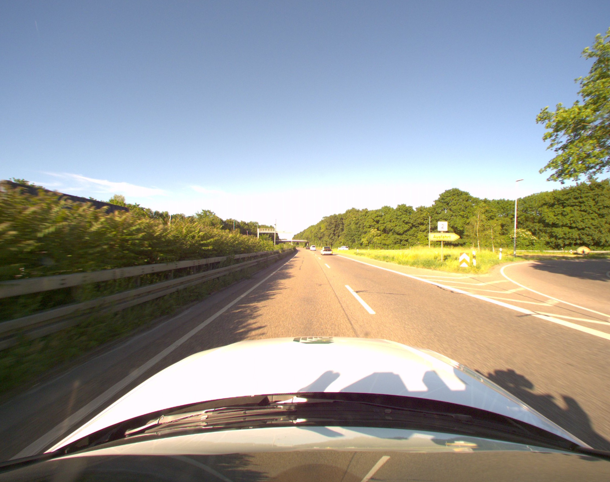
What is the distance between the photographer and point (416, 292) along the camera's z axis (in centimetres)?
781

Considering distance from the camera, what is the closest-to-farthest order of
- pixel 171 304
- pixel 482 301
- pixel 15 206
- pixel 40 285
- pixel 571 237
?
1. pixel 40 285
2. pixel 15 206
3. pixel 171 304
4. pixel 482 301
5. pixel 571 237

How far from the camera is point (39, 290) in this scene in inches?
129

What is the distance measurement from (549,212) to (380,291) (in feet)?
220

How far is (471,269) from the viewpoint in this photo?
12.4 metres

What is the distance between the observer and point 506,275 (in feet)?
40.5

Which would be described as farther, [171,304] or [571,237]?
[571,237]

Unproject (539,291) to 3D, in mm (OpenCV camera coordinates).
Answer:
(7895, 1688, 7963)

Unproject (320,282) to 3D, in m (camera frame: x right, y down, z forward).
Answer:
(0.68, 1.76, 10.46)

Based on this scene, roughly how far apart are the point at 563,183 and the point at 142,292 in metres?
22.0

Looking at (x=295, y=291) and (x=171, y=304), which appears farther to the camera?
(x=295, y=291)

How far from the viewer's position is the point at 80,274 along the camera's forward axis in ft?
13.0

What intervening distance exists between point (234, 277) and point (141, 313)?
5.94 m

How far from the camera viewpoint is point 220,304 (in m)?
6.57

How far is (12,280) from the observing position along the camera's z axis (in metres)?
3.18

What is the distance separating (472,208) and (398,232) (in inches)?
813

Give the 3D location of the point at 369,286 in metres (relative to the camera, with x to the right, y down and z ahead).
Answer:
(2.51, 1.72, 9.29)

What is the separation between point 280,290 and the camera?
855 cm

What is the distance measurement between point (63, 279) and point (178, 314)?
2.53 metres

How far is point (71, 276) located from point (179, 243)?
3.42m

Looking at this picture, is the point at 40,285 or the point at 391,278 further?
the point at 391,278

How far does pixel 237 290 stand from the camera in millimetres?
8795

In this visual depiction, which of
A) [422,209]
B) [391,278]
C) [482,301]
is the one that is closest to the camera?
[482,301]
